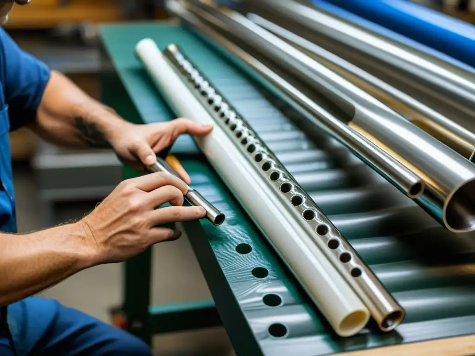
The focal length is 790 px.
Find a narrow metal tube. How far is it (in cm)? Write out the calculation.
Location: (292, 196)
Edges: (168, 47), (398, 322)
Apparent span = sqrt((398 - 168)^2 + (322 - 47)^2) = 359 px
Real span ≈ 50.0 cm
Distance = focal length * real span / apparent span = 790 * 50.0 / 359 = 110.0 cm
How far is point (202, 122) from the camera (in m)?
1.337
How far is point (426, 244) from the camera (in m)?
1.118
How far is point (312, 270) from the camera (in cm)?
99.7
